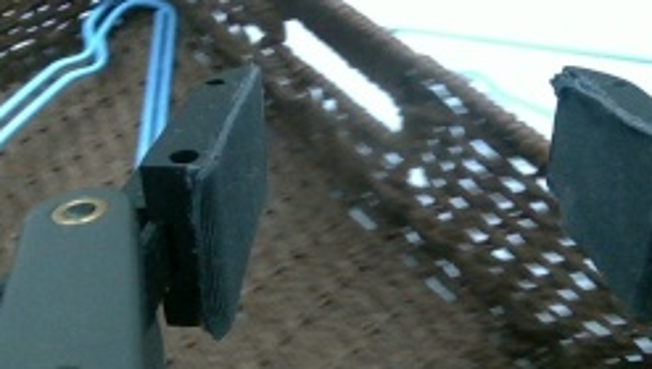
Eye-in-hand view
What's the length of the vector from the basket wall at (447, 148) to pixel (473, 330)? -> 9.4 centimeters.
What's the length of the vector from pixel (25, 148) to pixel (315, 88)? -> 16.5 centimeters.
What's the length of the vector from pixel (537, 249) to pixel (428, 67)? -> 7.7 centimeters.
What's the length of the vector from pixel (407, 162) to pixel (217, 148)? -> 16.6 centimeters.
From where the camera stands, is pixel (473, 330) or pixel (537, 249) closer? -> Pixel (537, 249).
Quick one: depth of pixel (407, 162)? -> 24.1 centimeters.
